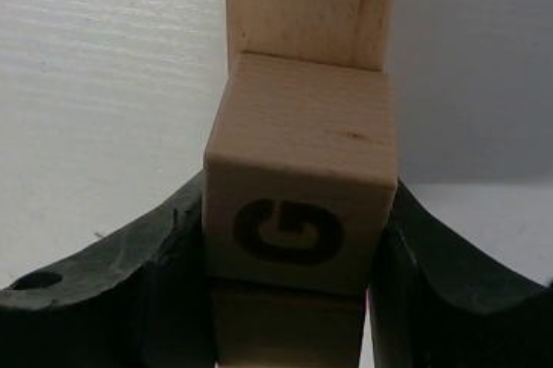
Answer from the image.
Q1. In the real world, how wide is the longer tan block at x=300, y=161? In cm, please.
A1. Looks like 2.9 centimeters.

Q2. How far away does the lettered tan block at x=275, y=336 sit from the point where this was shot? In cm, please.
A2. Approximately 11.3 centimeters.

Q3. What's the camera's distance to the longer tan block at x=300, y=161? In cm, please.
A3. Approximately 9.3 centimeters.

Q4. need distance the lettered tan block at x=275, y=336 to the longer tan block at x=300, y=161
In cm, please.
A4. Around 4.1 centimeters, point to point.

